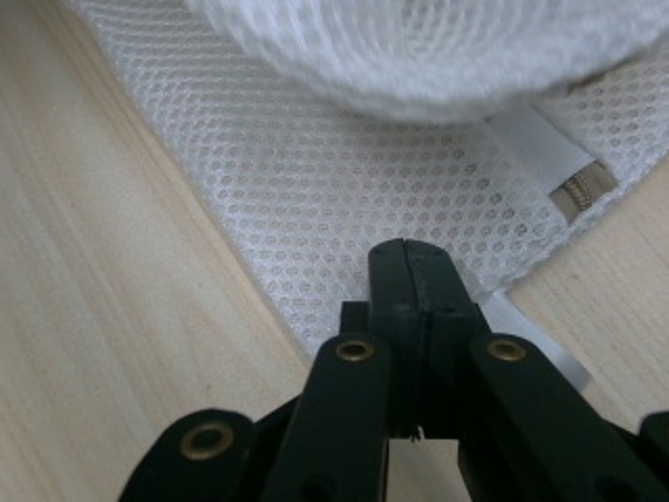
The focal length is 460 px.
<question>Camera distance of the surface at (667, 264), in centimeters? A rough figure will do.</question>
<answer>11 centimeters</answer>
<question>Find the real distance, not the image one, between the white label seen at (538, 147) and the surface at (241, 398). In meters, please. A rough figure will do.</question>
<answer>0.10 meters</answer>
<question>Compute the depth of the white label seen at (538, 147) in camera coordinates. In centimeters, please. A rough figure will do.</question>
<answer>11 centimeters</answer>
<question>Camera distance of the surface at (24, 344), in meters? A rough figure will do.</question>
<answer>0.13 meters</answer>
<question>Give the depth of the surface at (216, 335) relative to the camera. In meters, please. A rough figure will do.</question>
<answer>0.12 meters</answer>
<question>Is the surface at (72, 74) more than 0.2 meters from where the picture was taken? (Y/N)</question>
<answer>N</answer>
